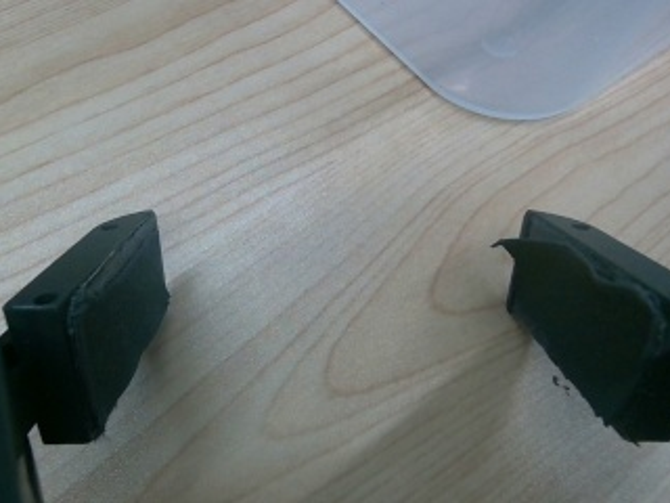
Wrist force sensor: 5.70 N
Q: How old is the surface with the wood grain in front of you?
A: Can't tell from the photo.
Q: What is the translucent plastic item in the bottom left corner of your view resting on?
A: The translucent plastic item is at the top right of the view, not the bottom left, and it's on a wood-grain surface.
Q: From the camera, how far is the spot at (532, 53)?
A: The depth is 140 millimeters.
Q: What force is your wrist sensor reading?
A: My wrist force sensor reads 5.70 N.
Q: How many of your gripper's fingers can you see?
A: Two.
